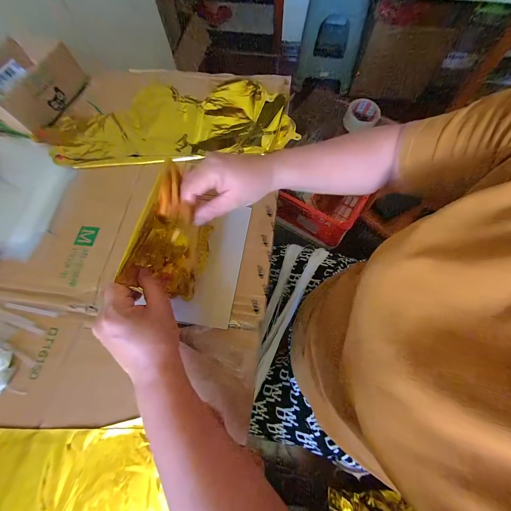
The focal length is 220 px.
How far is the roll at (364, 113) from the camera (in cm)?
70.0
